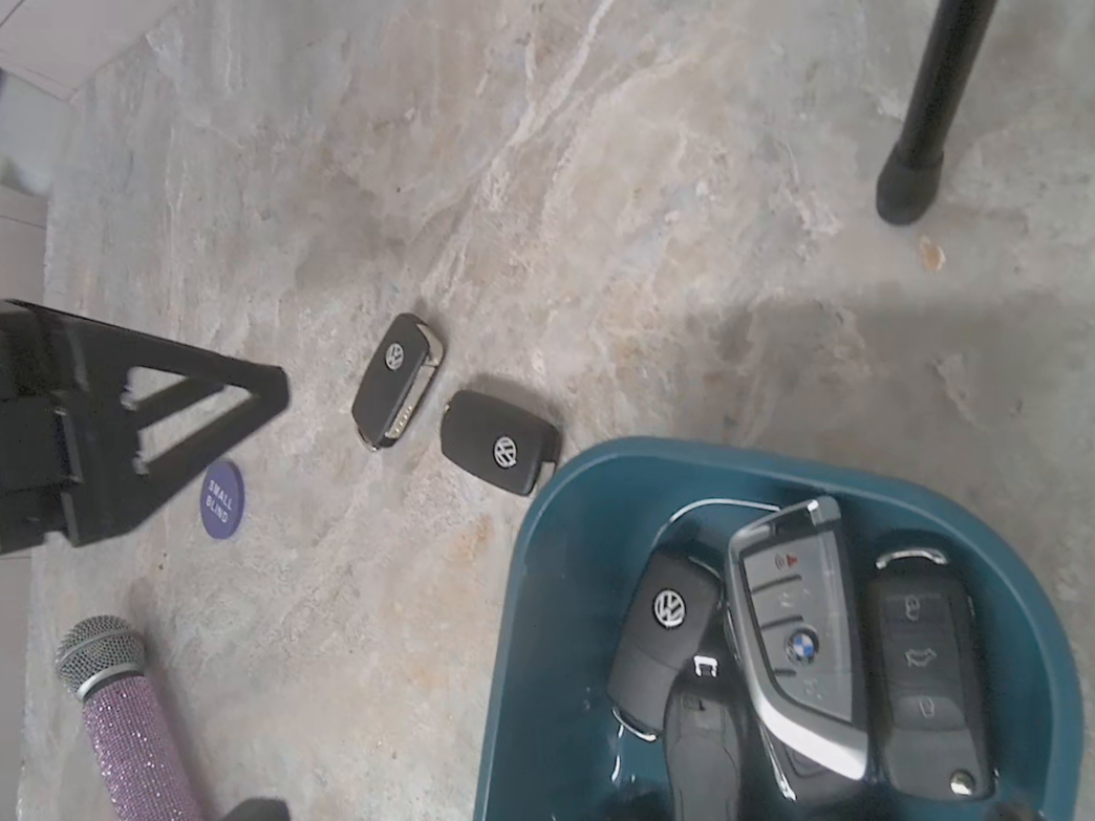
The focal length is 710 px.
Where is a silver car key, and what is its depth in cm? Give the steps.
Position in the image: (793, 632)
Edges: (736, 652), (857, 635)
Size in pixels = √((857 - 736)² + (652 - 635)²) = 122 px
True size ≈ 3.8 cm
Distance = focal length · true size / size in pixels = 710 · 3.8 / 122 = 22.1 cm
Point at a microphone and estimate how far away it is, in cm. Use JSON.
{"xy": [101, 659], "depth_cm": 49.0}
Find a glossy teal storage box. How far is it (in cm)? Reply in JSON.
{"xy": [569, 772], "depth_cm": 27.6}
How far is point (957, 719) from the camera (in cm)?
20.8
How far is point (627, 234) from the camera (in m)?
0.31
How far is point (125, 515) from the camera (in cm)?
26.0
